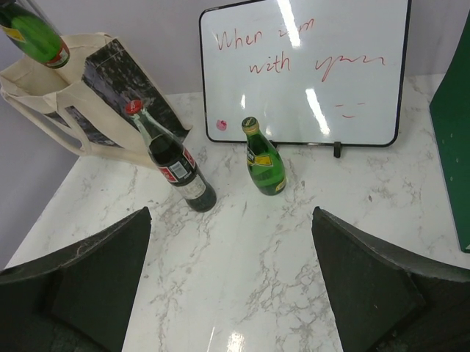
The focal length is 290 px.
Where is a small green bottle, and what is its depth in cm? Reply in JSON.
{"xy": [266, 169], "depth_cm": 52.4}
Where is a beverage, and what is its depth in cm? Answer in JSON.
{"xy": [30, 33], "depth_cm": 46.5}
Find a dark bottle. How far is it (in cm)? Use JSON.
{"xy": [169, 153], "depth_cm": 48.1}
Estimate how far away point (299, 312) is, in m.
0.45
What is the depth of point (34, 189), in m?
0.82
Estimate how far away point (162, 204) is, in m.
0.67
